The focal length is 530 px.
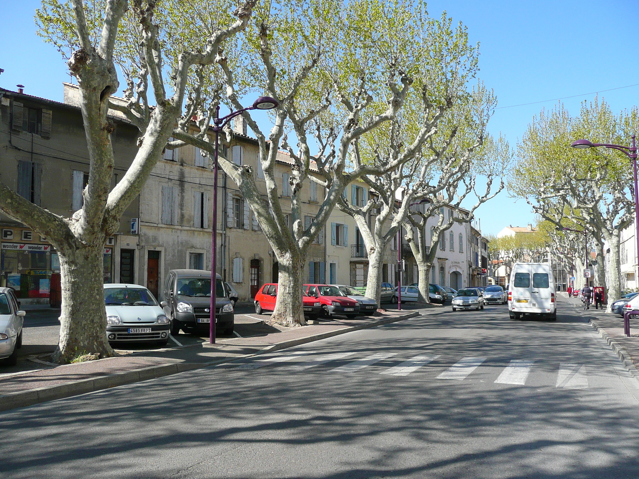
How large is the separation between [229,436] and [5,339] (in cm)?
578

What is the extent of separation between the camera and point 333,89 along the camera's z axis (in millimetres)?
19040

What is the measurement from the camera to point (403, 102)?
1749 centimetres

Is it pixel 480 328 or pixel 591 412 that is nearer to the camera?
pixel 591 412

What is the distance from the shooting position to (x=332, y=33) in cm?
1699

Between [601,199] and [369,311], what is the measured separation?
1630cm

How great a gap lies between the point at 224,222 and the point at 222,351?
66.7 feet

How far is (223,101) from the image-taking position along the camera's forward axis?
711 inches

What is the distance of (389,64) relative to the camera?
1811 cm

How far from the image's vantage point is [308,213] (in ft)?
125

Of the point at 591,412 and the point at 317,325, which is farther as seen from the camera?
the point at 317,325

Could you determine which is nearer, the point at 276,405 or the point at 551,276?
the point at 276,405

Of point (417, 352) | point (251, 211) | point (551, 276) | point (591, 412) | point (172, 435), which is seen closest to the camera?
point (172, 435)

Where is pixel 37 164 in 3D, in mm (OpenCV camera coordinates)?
(-12390, -3271, 23640)

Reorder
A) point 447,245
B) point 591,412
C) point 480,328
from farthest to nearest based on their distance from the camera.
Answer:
point 447,245 → point 480,328 → point 591,412

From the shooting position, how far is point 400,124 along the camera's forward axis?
2510 centimetres

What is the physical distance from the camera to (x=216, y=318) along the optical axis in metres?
14.7

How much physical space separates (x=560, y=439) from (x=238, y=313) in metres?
19.6

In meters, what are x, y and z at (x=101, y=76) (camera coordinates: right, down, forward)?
(-3.66, -2.74, 9.04)

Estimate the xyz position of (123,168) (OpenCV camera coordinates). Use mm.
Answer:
(-9806, -3578, 26893)

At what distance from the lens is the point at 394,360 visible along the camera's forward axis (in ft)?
35.0

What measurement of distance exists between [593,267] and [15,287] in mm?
43304

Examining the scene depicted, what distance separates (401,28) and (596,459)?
657 inches
